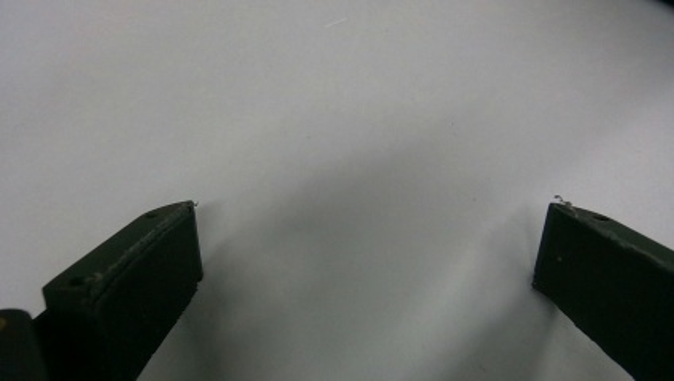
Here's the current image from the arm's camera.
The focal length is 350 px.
> What is the distance between the camera and the spot at pixel [452, 181]? (in mm) Just the number.
118
> I need to know: is the spot at pixel [374, 70] over 90 millimetres from the camera? (Y/N)
Y
> How far is the spot at pixel [633, 146] located from the spot at pixel [495, 264]? (in mm) Just the number.
73
> Can you tell how far the spot at pixel [495, 264] is from the camera? (in mm) Just the number.
108
> How much distance separates the camera from the spot at pixel [633, 146]? (in mm) Just the number.
126
> I need to know which is nearer the camera, the spot at pixel [75, 102] or the spot at pixel [329, 215].
spot at pixel [329, 215]
> How much distance lies between the spot at pixel [75, 102] and the spot at pixel [329, 215], point to point? (in mm) Just the number.
113
